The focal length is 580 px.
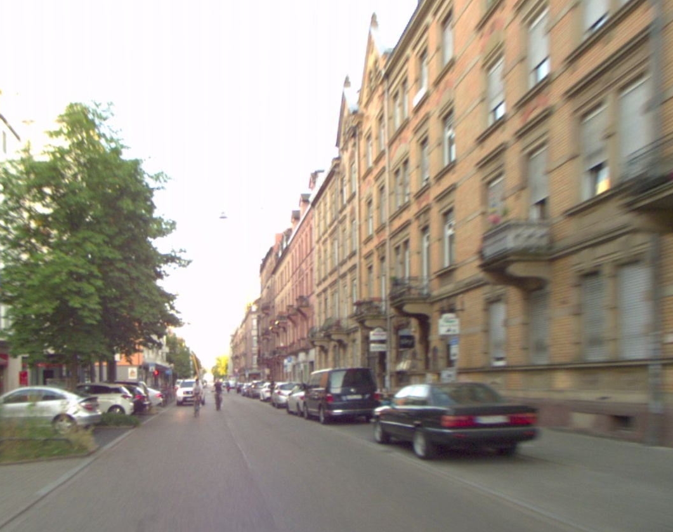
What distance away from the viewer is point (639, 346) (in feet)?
44.0

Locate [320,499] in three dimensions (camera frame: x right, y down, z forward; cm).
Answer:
(-21, 316, 756)

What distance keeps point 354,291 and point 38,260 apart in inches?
901

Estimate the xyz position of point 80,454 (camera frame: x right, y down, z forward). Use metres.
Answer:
(-5.26, 3.78, 10.68)

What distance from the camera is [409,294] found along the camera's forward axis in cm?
2647

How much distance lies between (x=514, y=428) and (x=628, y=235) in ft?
17.9

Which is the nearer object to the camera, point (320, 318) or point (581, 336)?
point (581, 336)

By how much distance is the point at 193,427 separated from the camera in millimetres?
18949

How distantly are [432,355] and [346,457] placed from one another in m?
12.2

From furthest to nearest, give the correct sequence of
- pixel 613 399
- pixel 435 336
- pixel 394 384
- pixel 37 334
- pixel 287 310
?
pixel 287 310 > pixel 394 384 > pixel 435 336 > pixel 37 334 > pixel 613 399

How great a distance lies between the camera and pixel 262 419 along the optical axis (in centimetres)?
2264

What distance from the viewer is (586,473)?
9.79 metres

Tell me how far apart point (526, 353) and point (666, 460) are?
6249 millimetres

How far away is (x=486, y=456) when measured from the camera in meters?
11.9

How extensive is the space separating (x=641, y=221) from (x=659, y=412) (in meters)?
3.57

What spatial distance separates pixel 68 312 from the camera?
715 inches

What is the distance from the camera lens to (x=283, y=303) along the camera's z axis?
67.5m

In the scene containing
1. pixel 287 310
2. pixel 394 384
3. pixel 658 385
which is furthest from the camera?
pixel 287 310

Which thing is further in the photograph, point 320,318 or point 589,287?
point 320,318

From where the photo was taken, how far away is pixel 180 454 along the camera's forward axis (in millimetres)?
11946

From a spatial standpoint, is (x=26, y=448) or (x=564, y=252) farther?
(x=564, y=252)

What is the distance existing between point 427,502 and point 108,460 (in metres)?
6.97

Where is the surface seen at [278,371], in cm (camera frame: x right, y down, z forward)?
(-746, 1320, 7234)
